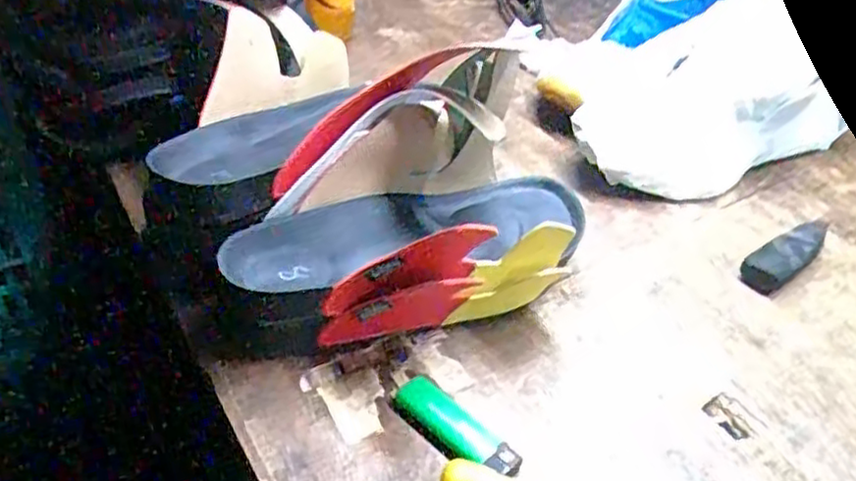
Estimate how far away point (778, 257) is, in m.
0.516
